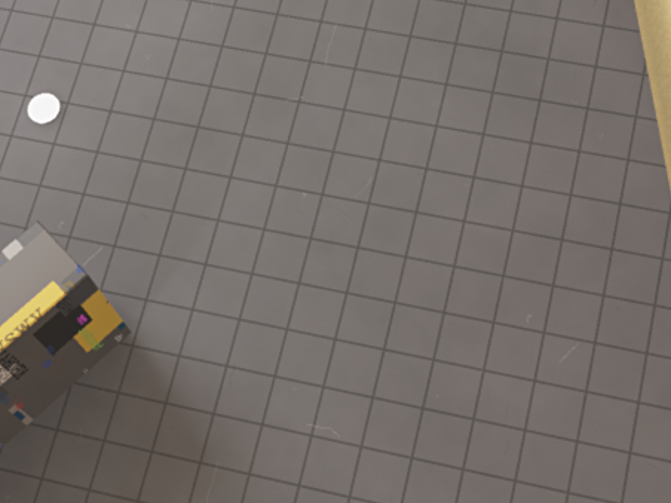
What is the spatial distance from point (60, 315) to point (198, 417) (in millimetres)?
99

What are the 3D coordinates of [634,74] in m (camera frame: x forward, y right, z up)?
(0.747, 0.162, 0.095)

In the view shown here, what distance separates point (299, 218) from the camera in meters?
0.735

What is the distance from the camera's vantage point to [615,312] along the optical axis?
27.64 inches

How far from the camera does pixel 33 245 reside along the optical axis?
0.641m

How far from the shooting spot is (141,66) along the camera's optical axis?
30.53 inches

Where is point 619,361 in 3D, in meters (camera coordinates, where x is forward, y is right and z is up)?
(0.693, 0.142, -0.055)

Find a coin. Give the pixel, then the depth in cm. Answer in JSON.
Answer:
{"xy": [43, 109], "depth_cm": 76.9}

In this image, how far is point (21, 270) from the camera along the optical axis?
63.7 cm

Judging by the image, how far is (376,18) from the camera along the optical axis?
0.773m

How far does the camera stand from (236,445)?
69.4 cm

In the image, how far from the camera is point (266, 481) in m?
0.687
